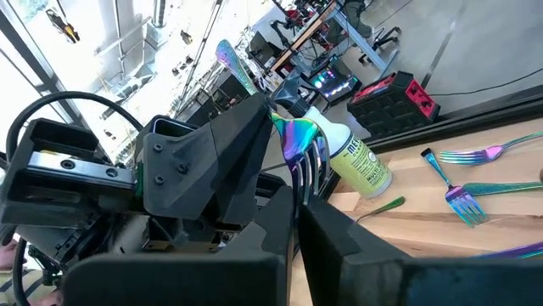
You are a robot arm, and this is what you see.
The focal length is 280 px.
Along where the gripper points, the separation between its tips and the iridescent fork at <476, 157> is 23.9 cm.
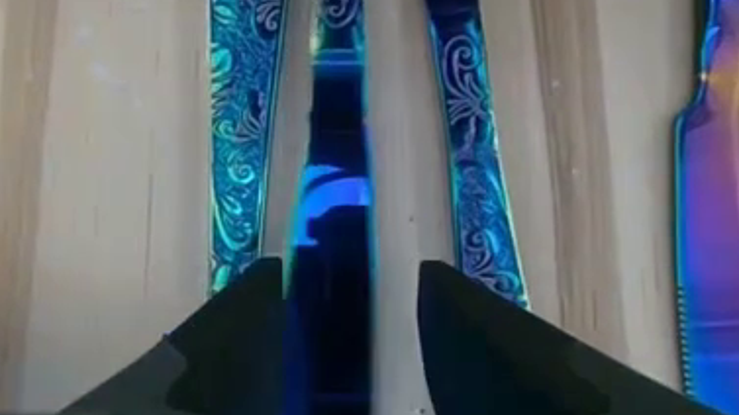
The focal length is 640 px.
Along where the gripper points, the separation between its tips and the iridescent rainbow metal silverware at <732, 318> is 1.5 cm.
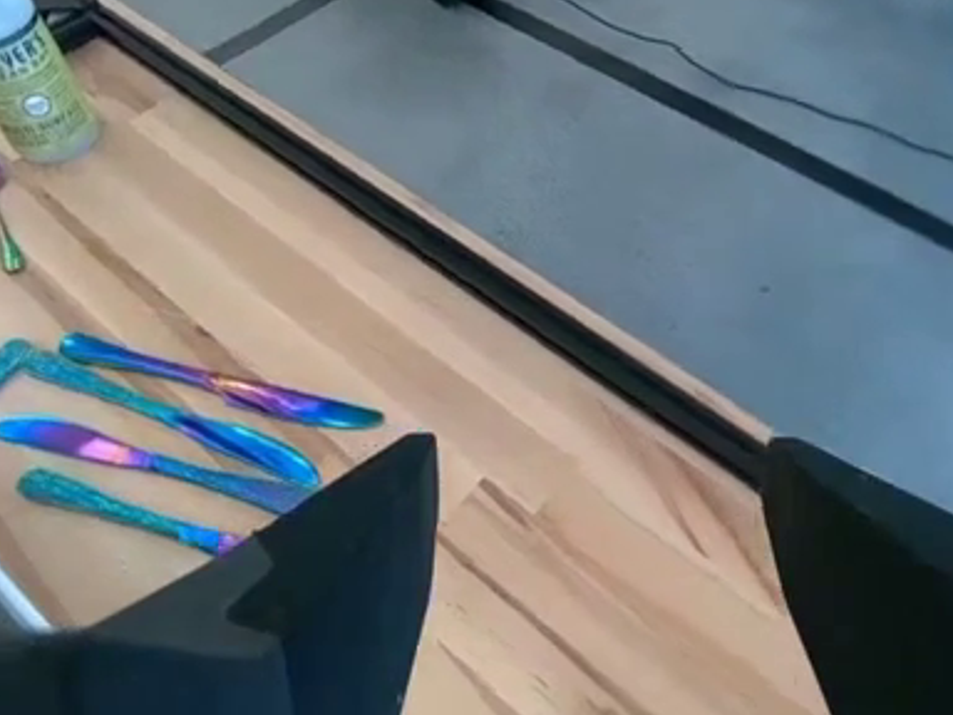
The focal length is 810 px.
Along where the gripper points, the separation between its tips and the patterned handle at <269, 490> is 32.6 cm.
